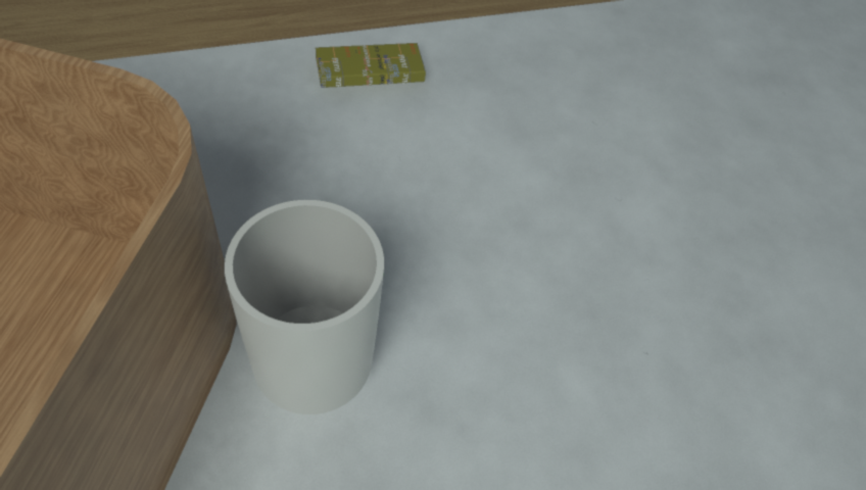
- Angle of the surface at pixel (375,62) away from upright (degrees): 90
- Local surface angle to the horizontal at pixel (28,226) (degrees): 0
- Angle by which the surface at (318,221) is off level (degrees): 90
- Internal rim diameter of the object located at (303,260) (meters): 0.063
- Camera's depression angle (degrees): 54
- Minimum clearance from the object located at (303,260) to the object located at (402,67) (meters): 0.187
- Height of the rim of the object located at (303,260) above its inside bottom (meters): 0.092
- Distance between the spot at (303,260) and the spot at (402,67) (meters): 0.218
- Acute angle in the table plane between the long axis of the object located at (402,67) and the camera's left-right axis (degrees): 12
